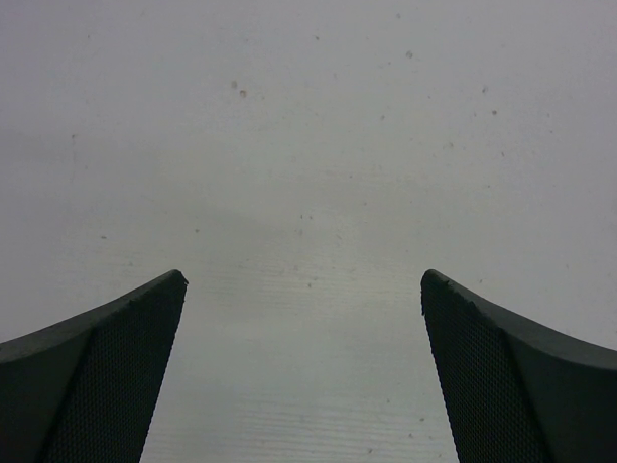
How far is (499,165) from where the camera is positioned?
1.292 ft

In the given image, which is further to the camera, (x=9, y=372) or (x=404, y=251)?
(x=404, y=251)

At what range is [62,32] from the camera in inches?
13.24

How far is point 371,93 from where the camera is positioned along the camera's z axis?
383 mm

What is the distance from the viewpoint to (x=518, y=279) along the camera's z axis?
0.368 metres

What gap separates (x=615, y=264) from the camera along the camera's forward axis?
39.5 cm

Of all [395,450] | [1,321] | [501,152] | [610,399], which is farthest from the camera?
[501,152]

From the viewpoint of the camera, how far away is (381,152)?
370 millimetres

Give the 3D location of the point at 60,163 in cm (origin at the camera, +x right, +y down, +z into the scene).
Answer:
(-19.4, -5.3, 31.2)

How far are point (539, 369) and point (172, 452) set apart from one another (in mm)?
285

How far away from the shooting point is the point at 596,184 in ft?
1.360

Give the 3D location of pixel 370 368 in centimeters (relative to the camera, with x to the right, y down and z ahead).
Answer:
(5.1, 11.3, 32.2)

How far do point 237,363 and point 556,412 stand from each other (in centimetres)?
26.6

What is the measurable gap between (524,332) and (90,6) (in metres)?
0.417

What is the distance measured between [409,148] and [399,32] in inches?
5.18

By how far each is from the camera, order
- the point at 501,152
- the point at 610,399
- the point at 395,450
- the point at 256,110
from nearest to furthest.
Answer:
the point at 610,399, the point at 395,450, the point at 256,110, the point at 501,152

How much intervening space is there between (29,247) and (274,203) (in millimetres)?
187

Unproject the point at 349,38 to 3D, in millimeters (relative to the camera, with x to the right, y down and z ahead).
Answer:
(41, -193, 393)

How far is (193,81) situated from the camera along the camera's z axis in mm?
349

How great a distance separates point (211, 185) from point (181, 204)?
2.9 cm

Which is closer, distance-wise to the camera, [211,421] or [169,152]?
[211,421]

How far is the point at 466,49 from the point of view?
0.421 meters

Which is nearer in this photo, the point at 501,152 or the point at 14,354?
the point at 14,354
